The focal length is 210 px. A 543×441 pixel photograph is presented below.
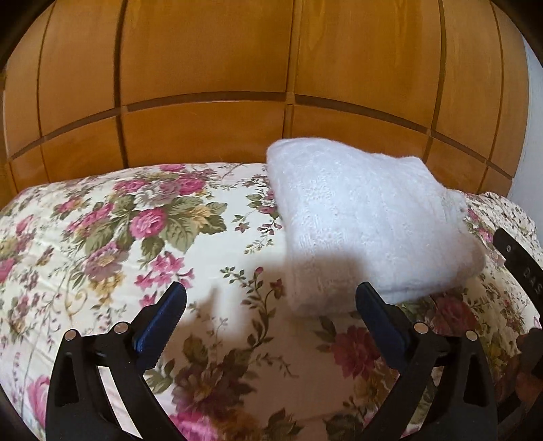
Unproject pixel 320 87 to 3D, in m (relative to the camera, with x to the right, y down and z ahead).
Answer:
(0.098, -0.282, 0.348)

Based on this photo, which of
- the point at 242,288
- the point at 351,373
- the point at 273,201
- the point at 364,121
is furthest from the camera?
the point at 364,121

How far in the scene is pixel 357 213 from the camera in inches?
5.97

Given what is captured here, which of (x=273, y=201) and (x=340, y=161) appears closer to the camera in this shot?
(x=340, y=161)

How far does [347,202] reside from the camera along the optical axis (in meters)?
0.156

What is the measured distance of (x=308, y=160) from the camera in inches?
7.58

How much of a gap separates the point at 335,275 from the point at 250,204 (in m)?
0.158

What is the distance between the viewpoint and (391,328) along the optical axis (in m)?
0.067

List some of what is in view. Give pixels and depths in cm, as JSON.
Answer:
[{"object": "floral bedspread", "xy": [102, 244], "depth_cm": 18.7}, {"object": "panelled wooden wall", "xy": [272, 85], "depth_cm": 34.4}, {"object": "folded white knit garment", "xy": [367, 224], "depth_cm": 14.8}]

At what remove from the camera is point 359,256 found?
0.433 feet

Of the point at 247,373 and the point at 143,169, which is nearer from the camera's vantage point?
the point at 247,373

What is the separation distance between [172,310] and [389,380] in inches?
5.64

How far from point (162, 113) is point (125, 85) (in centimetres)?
13.0

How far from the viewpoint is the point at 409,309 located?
14.6 cm

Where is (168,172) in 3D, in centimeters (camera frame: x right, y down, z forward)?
(-19.2, -10.2, 34.6)

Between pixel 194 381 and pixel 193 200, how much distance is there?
21.1 cm

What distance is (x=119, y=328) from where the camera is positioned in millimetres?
60

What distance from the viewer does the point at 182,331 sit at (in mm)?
127
